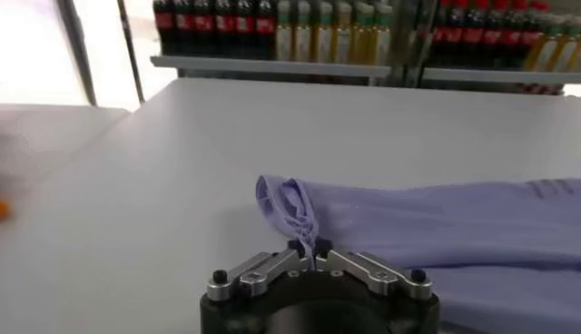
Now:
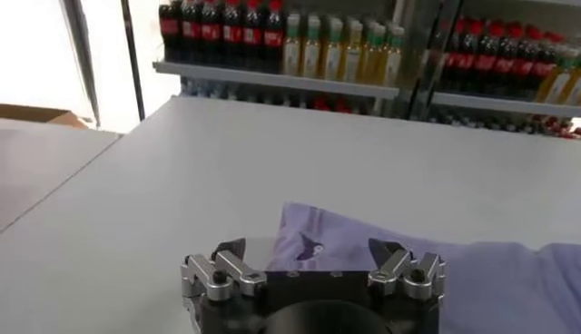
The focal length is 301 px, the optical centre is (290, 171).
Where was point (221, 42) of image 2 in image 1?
[215, 32]
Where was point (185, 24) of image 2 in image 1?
[179, 16]
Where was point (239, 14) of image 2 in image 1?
[230, 3]
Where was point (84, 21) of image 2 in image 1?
[80, 25]
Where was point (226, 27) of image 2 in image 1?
[219, 17]
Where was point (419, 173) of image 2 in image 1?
[408, 129]
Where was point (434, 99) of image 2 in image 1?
[425, 75]
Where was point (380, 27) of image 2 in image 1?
[369, 7]
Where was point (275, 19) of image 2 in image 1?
[266, 7]
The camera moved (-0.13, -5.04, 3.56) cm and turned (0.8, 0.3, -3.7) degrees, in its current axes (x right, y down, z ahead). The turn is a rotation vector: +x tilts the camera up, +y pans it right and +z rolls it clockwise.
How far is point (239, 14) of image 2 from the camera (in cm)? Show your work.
In image 1: (230, 3)
Lens distortion: small
Without the rotation = (230, 3) rotated by (-0.8, -0.3, 3.7) degrees = (240, 5)
Disparity in y = 5 - 14 = -9 px, too small to triangulate
Depth by eye ≈ 100.8 cm
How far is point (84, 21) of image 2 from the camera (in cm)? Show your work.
In image 1: (80, 25)
Lens distortion: small
Without the rotation = (80, 25) rotated by (-0.8, -0.3, 3.7) degrees = (89, 16)
Disparity in x = 89 - 84 = 5 px, too small to triangulate
Depth by eye ≈ 158.9 cm
